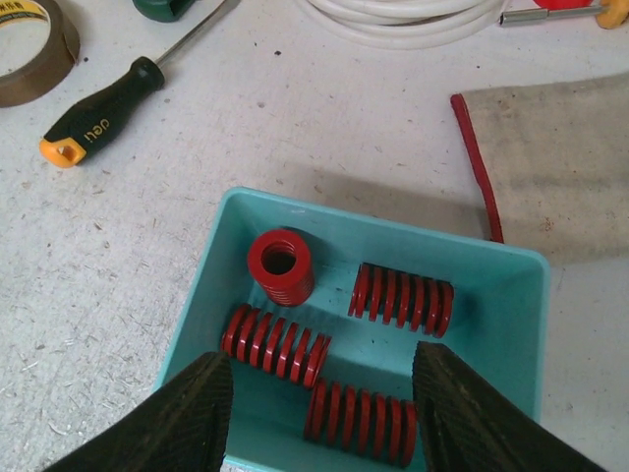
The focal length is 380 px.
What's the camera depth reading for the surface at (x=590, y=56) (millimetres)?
approximately 280 millimetres
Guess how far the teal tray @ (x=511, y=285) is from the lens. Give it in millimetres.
approximately 177 millimetres
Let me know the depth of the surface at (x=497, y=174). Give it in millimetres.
approximately 231 millimetres
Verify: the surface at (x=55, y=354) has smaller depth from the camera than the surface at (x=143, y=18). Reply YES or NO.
YES
